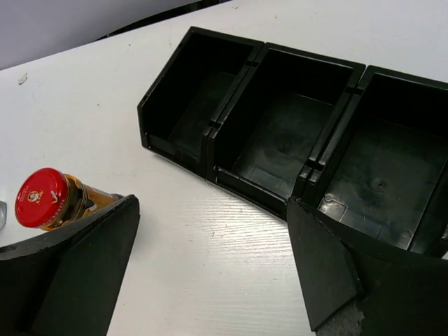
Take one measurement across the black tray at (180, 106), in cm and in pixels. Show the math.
Real span ≈ 18.1 cm
Opposite edges: (164, 156), (219, 33)
Span in the image = √((219 − 164)² + (156 − 33)²) = 135 px
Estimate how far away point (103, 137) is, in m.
0.476
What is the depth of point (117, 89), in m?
0.507
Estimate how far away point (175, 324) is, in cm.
32.9
